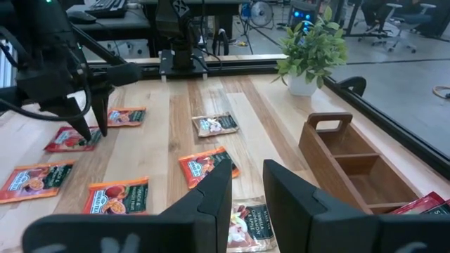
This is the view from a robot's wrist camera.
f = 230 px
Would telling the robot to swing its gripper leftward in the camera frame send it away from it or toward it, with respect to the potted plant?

away from it

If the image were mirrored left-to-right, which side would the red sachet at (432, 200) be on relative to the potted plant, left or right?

left

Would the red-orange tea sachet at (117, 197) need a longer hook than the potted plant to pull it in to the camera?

no

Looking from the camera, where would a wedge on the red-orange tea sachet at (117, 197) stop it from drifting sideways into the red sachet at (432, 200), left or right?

right

